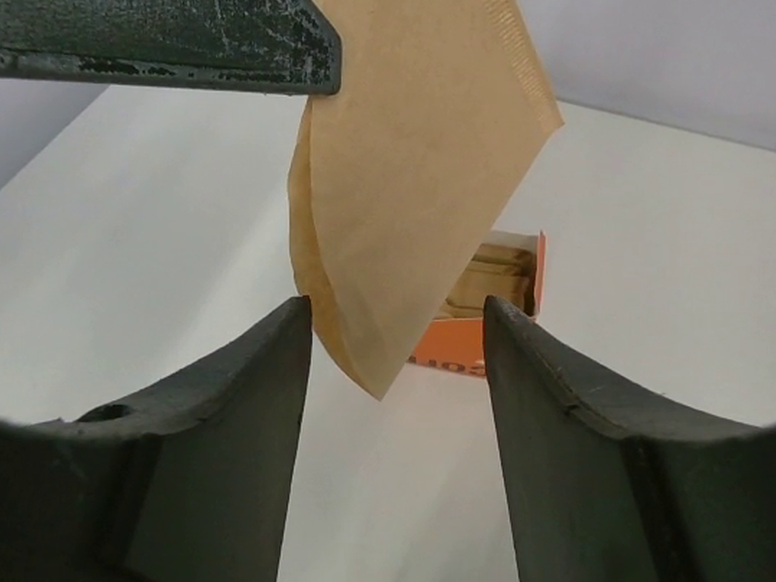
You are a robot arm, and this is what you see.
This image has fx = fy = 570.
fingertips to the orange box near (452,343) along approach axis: 98 mm
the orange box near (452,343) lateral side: right
